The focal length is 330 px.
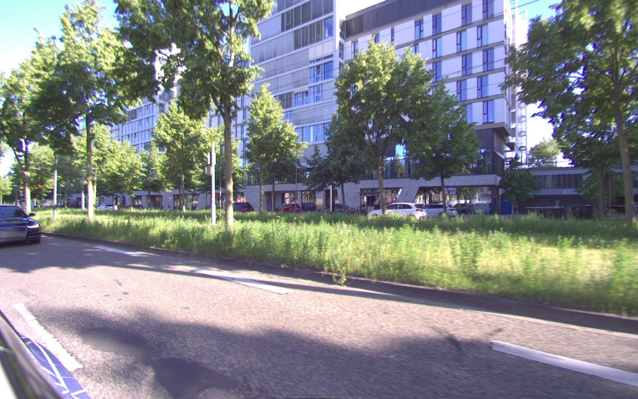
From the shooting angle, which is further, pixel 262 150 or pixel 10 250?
pixel 262 150

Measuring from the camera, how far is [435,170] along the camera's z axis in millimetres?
27310

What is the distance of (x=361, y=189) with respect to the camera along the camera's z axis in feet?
156

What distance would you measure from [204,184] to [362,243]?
44401mm

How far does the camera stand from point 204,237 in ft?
29.7

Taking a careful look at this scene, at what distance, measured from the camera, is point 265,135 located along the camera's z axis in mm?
23808

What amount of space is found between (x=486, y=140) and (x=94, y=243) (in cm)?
3907

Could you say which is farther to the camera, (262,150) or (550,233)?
(262,150)

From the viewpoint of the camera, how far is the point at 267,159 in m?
24.6

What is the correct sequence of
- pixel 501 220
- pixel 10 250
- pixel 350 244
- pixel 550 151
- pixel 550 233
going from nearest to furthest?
pixel 350 244 < pixel 10 250 < pixel 550 233 < pixel 501 220 < pixel 550 151

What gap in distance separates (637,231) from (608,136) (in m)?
13.3

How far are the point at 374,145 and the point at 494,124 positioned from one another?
26044 millimetres

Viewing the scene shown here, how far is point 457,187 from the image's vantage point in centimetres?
4016

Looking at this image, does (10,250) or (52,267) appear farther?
(10,250)

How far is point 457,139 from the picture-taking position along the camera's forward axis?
81.8 ft

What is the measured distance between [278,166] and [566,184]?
36662 millimetres

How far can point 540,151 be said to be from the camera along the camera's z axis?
46584 millimetres

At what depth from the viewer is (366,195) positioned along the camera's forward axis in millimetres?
47400

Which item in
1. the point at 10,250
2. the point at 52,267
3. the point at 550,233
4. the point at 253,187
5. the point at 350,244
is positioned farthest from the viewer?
the point at 253,187

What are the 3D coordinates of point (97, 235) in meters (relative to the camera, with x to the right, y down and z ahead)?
(-8.04, 1.35, 12.29)

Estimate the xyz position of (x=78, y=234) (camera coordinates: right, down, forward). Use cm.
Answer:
(-937, 138, 1322)

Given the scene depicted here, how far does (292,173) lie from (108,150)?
2524 cm

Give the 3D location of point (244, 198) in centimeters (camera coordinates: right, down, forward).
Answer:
(-1300, -7, 6218)
